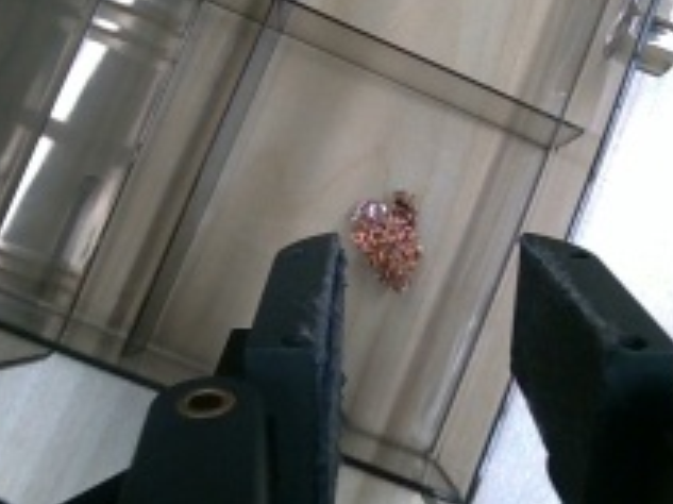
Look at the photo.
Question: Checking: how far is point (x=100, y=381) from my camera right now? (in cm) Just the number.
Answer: 15

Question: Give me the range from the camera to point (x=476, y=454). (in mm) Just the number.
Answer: 145

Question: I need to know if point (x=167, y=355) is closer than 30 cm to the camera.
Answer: yes

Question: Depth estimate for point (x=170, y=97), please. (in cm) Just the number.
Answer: 15

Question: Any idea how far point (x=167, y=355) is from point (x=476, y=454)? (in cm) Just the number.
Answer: 7

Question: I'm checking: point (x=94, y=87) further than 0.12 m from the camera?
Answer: yes

